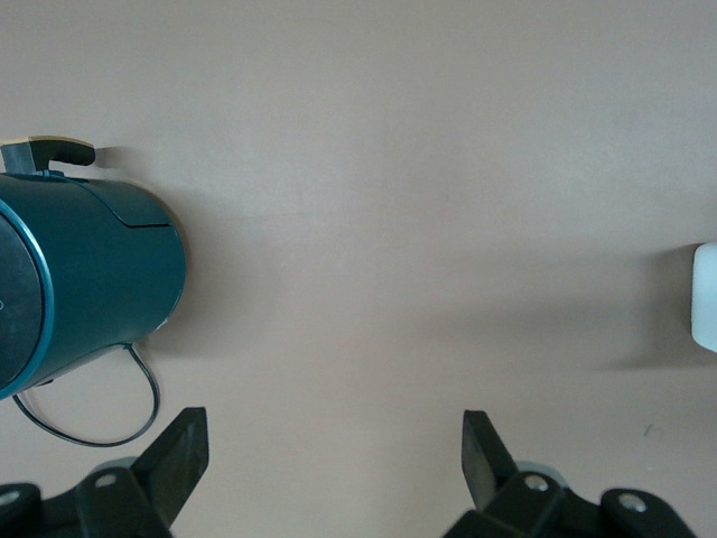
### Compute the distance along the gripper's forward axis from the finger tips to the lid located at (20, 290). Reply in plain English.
In the gripper's forward direction, the gap from the tips to the lid located at (20, 290) measures 20.6 centimetres.

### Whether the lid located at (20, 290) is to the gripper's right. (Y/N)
N

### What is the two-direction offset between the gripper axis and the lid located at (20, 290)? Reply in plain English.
The alignment correction needed for the lid located at (20, 290) in the gripper's own frame is 28.1 centimetres left and 3.0 centimetres up.

